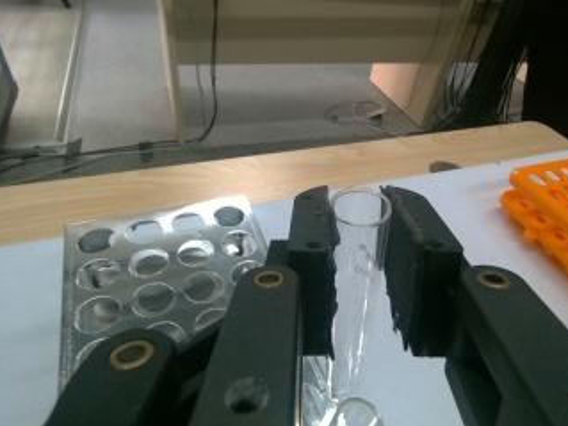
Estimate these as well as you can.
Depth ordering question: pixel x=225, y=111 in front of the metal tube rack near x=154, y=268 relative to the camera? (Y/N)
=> N
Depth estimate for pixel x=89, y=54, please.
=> 2235 mm
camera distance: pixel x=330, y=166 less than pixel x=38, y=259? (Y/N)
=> N
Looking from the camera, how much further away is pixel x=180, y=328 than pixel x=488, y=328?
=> 118 mm
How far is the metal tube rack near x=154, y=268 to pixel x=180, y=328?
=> 40 mm
